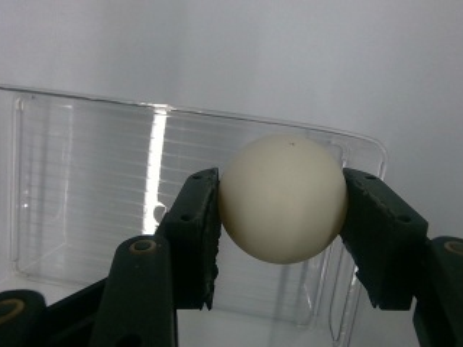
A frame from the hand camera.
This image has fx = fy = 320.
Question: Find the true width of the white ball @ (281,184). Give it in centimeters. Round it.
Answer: 3 centimeters

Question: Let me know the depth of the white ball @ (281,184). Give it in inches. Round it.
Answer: 3 inches

